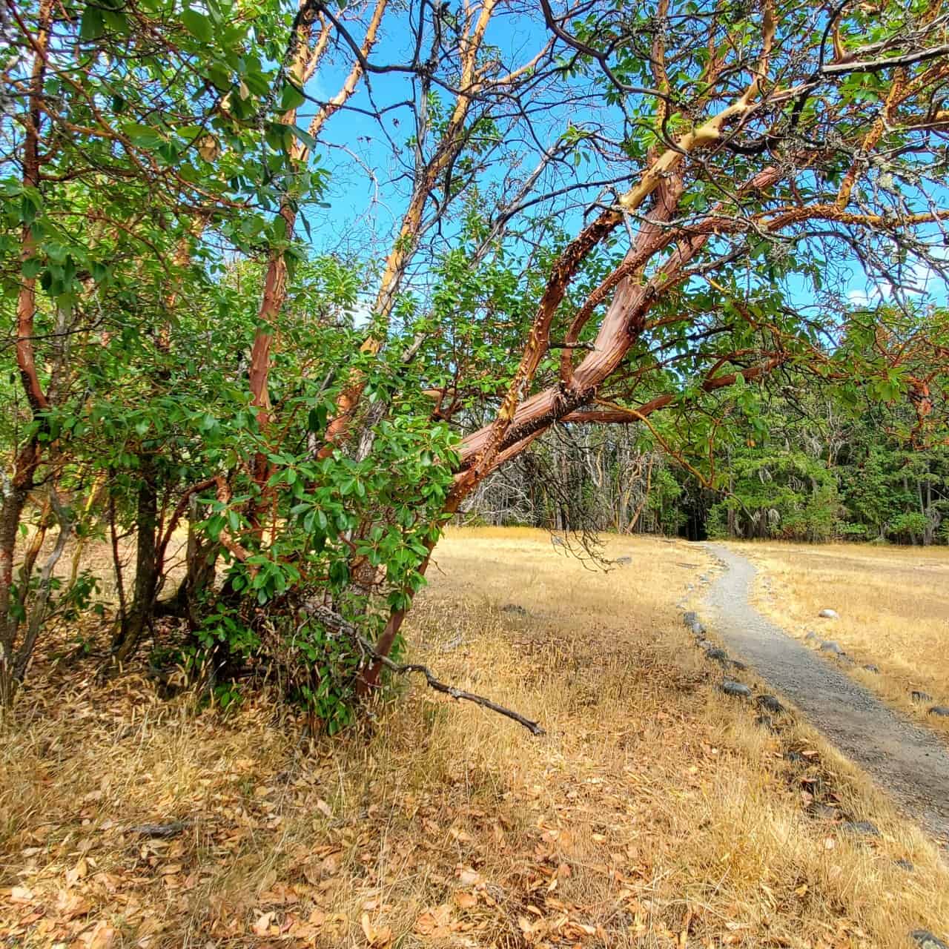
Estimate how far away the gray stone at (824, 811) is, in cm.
395.9
